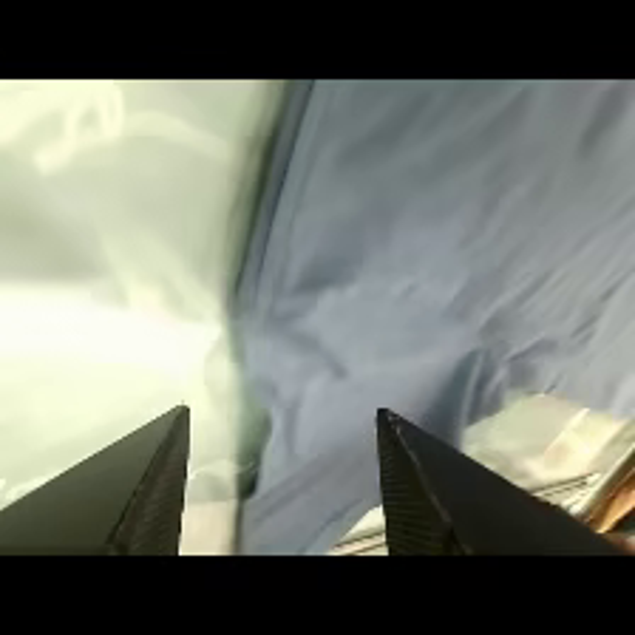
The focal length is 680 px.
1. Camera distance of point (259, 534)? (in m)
Approx. 0.341 meters
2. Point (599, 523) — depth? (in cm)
Approx. 102.2 centimeters
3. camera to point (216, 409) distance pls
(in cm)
Approx. 24.6 centimeters
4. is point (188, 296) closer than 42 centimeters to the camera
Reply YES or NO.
YES
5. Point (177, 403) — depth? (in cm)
Approx. 22.8 centimeters
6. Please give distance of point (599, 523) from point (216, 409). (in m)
Approx. 0.953 meters
